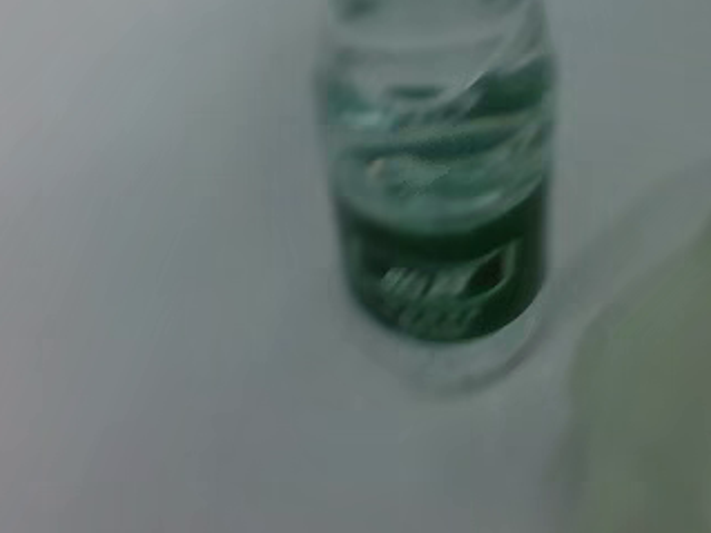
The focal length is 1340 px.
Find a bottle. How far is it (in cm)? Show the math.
Pixel: (437, 61)
Edges: (317, 85), (553, 85)
Span in pixels = 553 − 317 = 236 px
Physical span ≈ 5.6 cm
Distance from the camera = focal length × physical span / span in pixels = 1340 × 5.6 / 236 = 31.8 cm
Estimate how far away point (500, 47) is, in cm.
29.9
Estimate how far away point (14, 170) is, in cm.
44.8
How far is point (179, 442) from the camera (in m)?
0.387
